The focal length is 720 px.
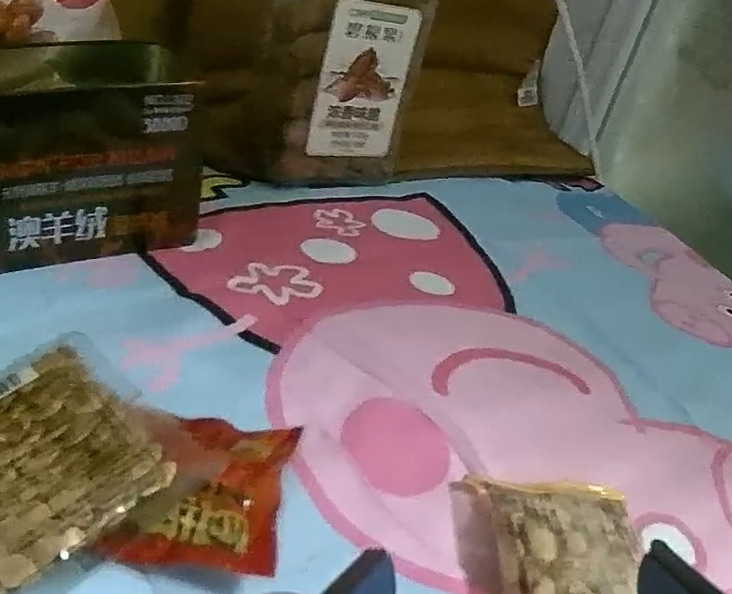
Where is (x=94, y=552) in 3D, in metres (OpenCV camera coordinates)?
(-0.079, 0.067, 0.181)

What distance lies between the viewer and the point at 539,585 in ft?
0.62

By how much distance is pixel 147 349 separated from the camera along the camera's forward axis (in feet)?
0.90

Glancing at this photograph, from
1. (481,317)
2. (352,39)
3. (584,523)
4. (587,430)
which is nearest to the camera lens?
(584,523)

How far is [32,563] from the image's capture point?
0.17 meters

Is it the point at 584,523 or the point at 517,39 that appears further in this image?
the point at 517,39

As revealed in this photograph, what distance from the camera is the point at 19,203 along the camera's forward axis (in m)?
0.29

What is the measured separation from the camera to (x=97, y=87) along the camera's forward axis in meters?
0.29

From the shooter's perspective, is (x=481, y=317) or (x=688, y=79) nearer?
(x=481, y=317)

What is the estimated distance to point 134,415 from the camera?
0.721ft

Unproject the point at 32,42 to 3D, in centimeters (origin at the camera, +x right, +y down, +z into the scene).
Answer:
(-20.1, -15.2, 36.8)

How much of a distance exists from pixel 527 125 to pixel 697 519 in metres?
0.49

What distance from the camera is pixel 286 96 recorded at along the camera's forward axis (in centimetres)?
41.0

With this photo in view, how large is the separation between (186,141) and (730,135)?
46.8cm

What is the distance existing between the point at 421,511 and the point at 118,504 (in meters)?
0.10

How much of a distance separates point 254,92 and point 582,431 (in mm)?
296

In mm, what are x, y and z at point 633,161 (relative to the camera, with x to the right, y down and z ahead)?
(253, -137, 653)

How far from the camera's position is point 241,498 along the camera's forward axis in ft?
0.66

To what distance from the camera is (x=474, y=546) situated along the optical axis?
0.22 metres

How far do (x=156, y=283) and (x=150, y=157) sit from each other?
5.8 centimetres

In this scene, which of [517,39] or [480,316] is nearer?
[480,316]

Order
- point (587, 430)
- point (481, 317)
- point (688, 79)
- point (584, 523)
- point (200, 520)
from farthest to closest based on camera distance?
point (688, 79) → point (481, 317) → point (587, 430) → point (584, 523) → point (200, 520)

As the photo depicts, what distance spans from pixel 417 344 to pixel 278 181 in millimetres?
167
